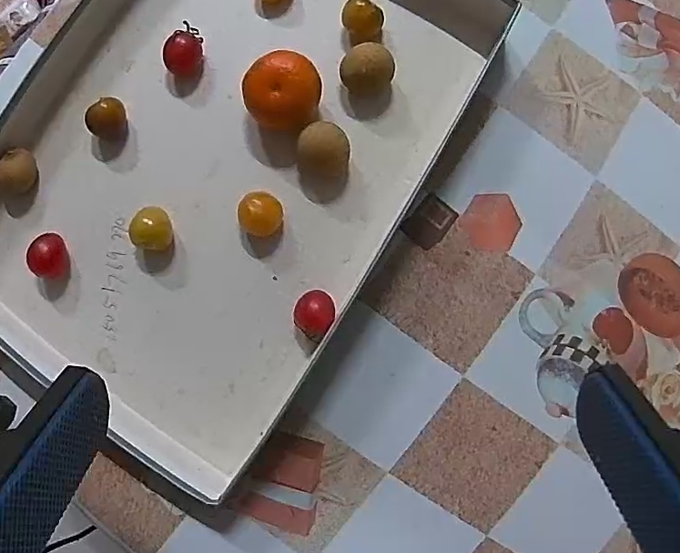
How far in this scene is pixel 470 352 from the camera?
27.5 centimetres

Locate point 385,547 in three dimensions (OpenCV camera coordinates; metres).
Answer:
(0.023, 0.143, 0.268)

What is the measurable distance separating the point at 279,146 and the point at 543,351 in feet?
0.56

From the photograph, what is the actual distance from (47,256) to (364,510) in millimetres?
207

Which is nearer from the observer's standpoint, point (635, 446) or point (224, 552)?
point (635, 446)

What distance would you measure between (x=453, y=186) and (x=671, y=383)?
166mm

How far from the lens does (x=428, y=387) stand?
275 mm

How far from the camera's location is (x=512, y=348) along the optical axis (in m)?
0.27

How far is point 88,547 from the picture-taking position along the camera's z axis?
2.657 ft

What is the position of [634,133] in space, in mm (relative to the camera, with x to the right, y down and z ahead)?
(167, -77, 278)

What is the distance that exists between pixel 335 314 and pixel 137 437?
115 mm

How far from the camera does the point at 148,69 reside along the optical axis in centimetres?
28.4

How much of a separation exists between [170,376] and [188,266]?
0.06 m

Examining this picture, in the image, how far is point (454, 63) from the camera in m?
0.28

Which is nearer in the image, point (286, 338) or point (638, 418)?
point (638, 418)

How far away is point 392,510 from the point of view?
271 mm

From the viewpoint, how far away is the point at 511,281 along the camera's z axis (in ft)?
0.91

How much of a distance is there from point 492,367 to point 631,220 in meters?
0.11

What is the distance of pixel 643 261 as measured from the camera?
274 millimetres

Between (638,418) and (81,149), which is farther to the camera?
(81,149)

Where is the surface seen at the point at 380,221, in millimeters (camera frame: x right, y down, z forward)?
(20, -27, 277)
